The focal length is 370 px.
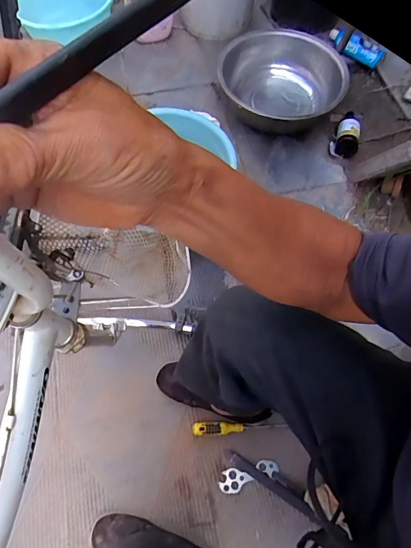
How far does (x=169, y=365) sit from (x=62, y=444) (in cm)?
28.2

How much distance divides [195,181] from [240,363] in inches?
10.45

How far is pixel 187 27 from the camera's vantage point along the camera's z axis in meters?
1.21

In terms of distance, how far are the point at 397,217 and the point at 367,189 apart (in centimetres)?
11.3

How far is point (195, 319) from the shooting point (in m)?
0.92

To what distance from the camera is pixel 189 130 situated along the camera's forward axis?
1.04 m

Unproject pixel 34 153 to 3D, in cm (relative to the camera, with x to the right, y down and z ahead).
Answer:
(-6.2, -4.4, 13.3)

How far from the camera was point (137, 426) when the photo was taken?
32.27 inches

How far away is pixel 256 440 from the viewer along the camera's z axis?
781mm

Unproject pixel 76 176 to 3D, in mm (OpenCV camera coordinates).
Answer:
(-53, -40, 152)

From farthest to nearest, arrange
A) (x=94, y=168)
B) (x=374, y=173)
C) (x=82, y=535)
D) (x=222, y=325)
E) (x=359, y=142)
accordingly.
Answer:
(x=359, y=142), (x=374, y=173), (x=82, y=535), (x=222, y=325), (x=94, y=168)

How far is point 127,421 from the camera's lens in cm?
82.2

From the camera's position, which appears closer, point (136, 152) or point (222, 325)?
point (136, 152)

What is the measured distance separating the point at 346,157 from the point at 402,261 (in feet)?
2.88

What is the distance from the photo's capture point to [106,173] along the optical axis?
0.511 ft

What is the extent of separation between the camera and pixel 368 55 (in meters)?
1.12

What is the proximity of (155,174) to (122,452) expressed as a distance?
780 millimetres

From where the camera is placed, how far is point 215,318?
1.355ft

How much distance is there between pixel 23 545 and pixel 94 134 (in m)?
0.88

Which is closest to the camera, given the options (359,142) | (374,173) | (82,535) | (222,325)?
(222,325)

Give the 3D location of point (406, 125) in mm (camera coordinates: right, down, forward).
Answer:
(594, -438, 1084)

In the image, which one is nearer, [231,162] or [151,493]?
[151,493]

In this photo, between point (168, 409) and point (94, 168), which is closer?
point (94, 168)
